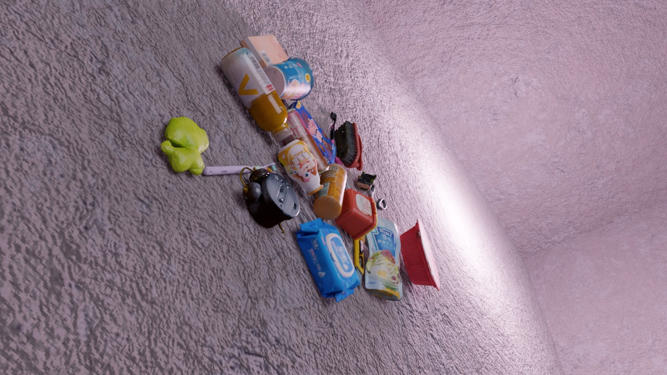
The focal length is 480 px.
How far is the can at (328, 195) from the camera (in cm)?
101.4
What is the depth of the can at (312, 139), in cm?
99.7
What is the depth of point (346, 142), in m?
1.223
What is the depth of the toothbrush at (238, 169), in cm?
79.5
